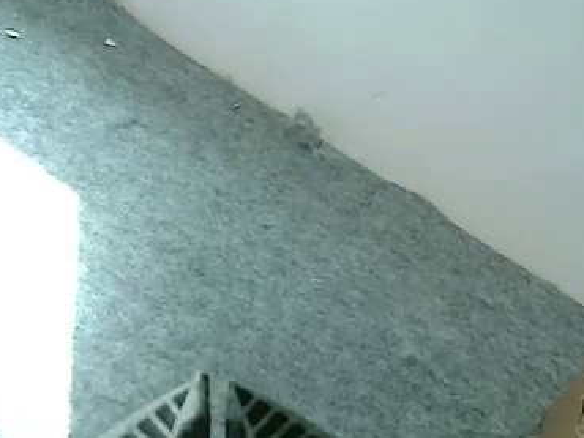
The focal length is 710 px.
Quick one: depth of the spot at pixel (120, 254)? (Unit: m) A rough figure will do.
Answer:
0.36 metres, roughly.
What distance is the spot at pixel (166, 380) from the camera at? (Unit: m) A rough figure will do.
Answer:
0.31 metres, roughly.
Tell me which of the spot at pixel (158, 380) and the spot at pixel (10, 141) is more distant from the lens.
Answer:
My answer is the spot at pixel (10, 141).
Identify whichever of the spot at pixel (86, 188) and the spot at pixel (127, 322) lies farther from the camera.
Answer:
I'd go with the spot at pixel (86, 188).
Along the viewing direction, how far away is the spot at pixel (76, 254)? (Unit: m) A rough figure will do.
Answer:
I'd say 0.35 metres.
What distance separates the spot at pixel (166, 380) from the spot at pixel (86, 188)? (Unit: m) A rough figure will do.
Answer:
Just about 0.13 metres.
